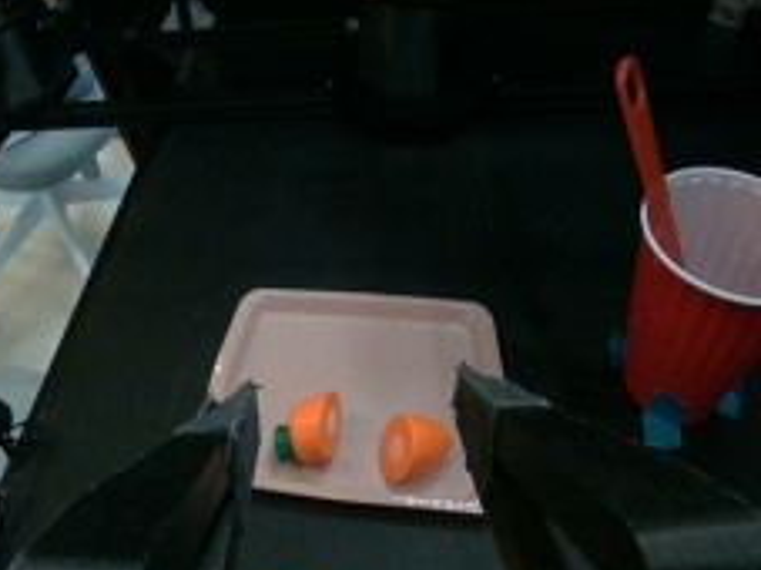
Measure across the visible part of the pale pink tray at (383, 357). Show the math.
Physical size ≈ 14.7 cm
Opposite edges: (344, 501), (364, 297)
Size in the image = √((364 − 344)² + (501 − 297)²) = 205 px
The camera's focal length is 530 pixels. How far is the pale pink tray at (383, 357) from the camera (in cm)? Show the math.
Distance = focal length × physical size ÷ size in the image = 530 × 14.7 ÷ 205 = 38.0 cm
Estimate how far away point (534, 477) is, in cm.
10.2
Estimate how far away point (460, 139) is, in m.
0.601
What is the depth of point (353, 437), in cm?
37.3
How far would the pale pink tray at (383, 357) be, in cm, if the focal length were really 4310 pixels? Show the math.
Distance = focal length × physical size ÷ size in the image = 4310 × 14.7 ÷ 205 = 309.1 cm
